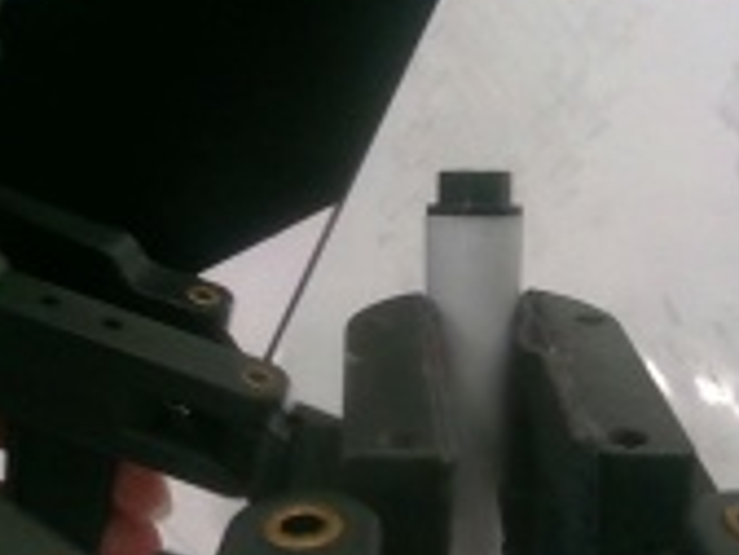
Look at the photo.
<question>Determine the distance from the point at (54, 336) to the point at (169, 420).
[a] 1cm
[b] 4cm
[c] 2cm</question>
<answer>[c] 2cm</answer>
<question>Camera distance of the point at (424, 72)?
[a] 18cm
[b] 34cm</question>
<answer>[b] 34cm</answer>
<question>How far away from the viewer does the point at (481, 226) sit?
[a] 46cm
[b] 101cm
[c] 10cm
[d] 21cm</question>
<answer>[c] 10cm</answer>
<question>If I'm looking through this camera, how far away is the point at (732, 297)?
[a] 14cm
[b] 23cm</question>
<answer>[b] 23cm</answer>
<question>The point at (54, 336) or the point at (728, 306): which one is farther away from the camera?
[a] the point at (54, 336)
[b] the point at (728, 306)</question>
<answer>[b] the point at (728, 306)</answer>
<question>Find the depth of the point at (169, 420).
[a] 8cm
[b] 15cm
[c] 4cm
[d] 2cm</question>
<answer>[b] 15cm</answer>
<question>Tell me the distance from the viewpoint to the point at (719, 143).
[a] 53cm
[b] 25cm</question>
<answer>[b] 25cm</answer>
